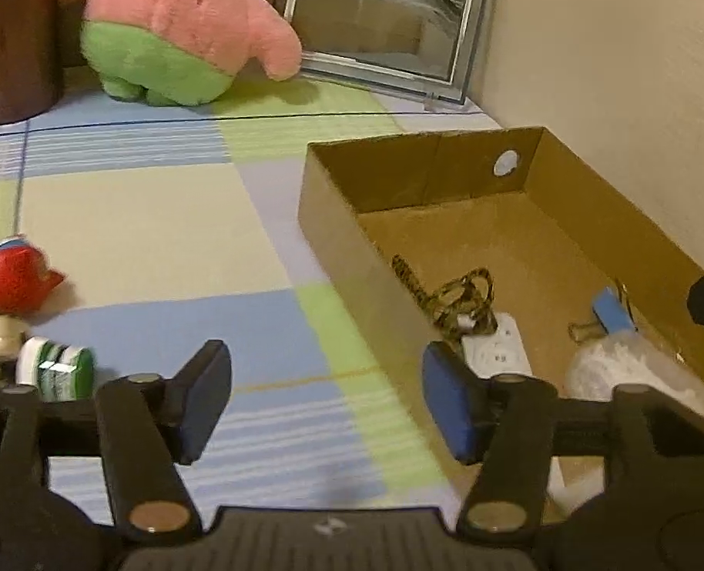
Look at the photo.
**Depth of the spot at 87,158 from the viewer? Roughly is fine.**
That's 42 cm.

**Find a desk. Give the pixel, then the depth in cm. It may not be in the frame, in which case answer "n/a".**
145,217, 38 cm

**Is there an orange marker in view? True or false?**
False.

